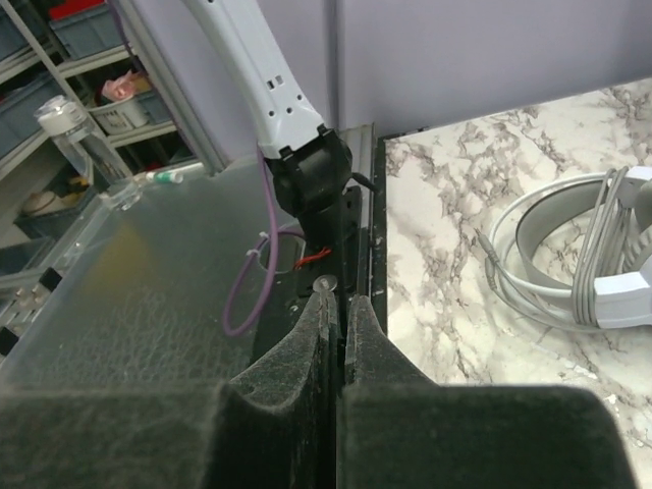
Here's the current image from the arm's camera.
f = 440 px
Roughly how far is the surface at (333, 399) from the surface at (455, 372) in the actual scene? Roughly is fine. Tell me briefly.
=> Estimated: 0.37m.
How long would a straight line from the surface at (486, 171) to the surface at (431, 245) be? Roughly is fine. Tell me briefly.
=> 0.15m or so.
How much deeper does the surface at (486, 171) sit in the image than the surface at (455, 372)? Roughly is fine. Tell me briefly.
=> It's 0.19m deeper.
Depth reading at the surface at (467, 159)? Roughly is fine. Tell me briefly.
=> Around 0.61m.
